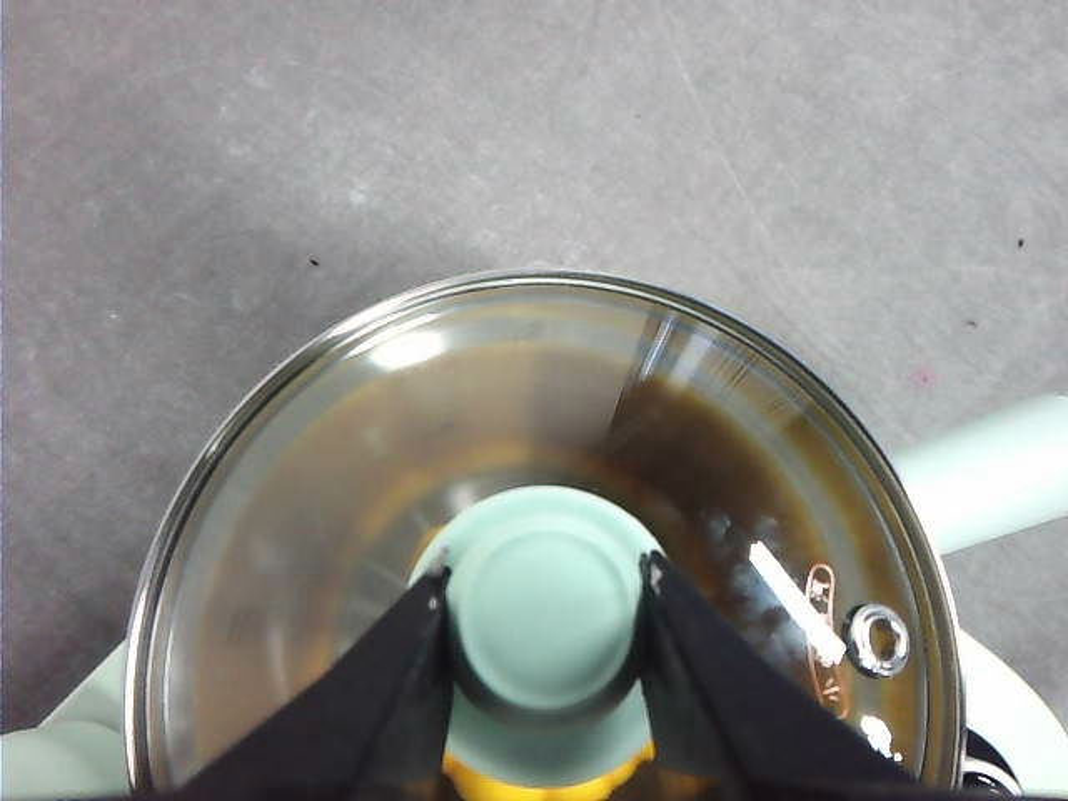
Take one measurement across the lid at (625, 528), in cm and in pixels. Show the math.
Physical size ~ 15.1 cm
Opposite edges: (161, 532), (918, 526)
Size in pixels = sqrt((918 - 161)**2 + (532 - 526)**2) = 757 px
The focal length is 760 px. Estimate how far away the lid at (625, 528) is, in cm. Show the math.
Distance = focal length * physical size / size in pixels = 760 * 15.1 / 757 = 15.2 cm
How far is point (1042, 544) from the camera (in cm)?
30.6
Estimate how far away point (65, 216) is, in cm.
34.4
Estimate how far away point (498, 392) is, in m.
0.166
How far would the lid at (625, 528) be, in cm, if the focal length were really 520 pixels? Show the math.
Distance = focal length * physical size / size in pixels = 520 * 15.1 / 757 = 10.4 cm
